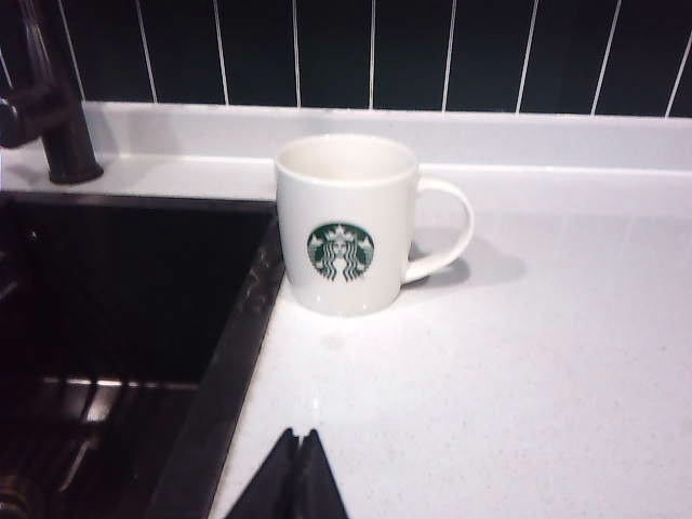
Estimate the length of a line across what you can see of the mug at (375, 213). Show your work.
True size ≈ 11.2 cm
Edge pixels: (366, 136), (386, 307)
Size in pixels = √((386 − 366)² + (307 − 136)²) = 172 px
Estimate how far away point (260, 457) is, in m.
0.221
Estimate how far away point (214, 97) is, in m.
0.524
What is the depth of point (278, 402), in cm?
24.9
